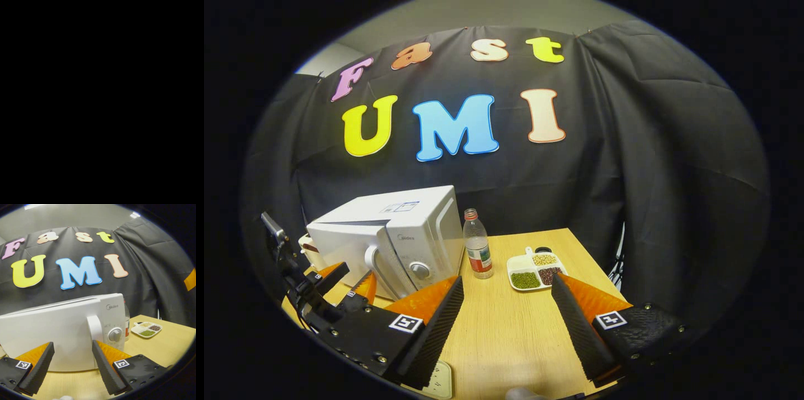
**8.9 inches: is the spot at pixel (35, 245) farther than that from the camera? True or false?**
True.

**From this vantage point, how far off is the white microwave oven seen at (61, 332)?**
6.5 inches.

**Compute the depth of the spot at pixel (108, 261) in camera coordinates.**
30.8 inches.

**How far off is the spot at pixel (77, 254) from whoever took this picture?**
26.9 inches.

